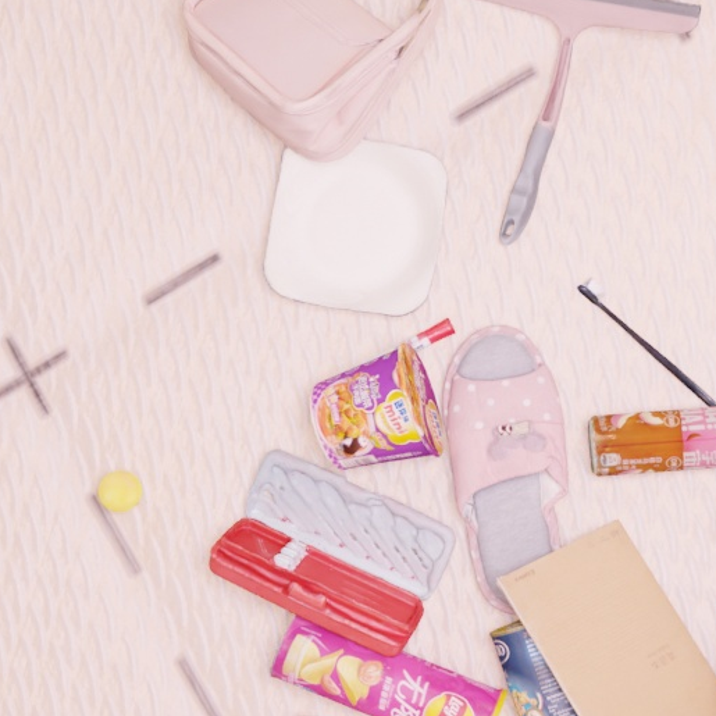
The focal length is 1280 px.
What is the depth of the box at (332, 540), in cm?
118.0
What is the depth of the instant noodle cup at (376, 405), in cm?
117.9
